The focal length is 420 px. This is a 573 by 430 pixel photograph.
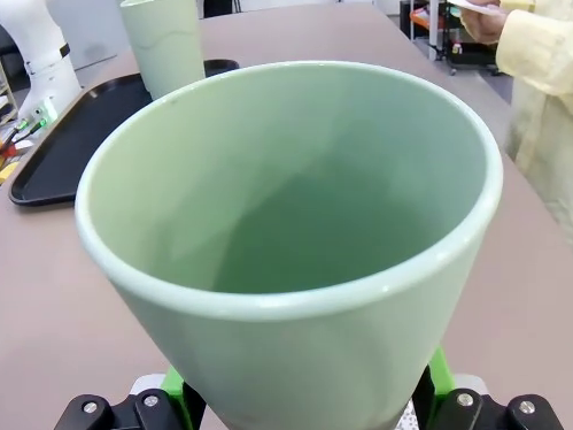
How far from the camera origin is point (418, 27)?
314.7 cm

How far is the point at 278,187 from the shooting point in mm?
130

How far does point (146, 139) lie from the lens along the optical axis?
10.2 cm

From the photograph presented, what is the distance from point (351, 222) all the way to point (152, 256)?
0.06 meters

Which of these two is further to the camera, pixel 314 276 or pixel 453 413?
pixel 314 276

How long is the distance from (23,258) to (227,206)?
12.36 inches

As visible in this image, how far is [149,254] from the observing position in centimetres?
10.7

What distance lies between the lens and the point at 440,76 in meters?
0.53

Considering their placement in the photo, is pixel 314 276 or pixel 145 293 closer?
pixel 145 293

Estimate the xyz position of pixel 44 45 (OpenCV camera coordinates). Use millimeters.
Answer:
(-537, -376, 762)

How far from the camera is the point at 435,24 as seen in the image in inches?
105.55

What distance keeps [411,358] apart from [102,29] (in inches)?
182.12

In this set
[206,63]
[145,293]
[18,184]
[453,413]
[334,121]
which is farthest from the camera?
[206,63]

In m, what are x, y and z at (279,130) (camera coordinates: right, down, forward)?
(-0.002, -0.025, 0.121)

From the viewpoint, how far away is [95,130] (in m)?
0.52

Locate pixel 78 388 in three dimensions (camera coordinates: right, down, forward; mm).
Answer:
(-136, 111, 232)

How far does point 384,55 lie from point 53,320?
0.57 metres

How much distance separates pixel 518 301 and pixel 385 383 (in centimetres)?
21.2

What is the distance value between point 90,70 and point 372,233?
4473mm

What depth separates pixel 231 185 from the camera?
125 millimetres

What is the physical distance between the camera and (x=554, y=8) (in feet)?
1.38

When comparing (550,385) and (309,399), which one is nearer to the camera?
(309,399)

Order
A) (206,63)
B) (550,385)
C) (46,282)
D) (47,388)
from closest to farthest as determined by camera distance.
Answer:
1. (550,385)
2. (47,388)
3. (46,282)
4. (206,63)
